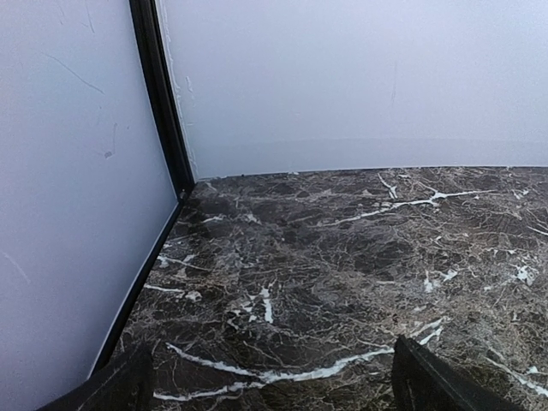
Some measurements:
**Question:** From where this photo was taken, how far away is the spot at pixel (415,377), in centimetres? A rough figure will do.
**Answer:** 7 cm.

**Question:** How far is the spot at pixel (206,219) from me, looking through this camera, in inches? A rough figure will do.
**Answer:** 14 in.

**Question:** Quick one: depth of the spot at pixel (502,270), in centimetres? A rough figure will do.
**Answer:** 23 cm.

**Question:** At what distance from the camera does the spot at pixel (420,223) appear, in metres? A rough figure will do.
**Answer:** 0.31 m.

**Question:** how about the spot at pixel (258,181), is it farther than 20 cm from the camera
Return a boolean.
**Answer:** True

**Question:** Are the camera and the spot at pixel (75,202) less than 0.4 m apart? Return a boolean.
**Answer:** True

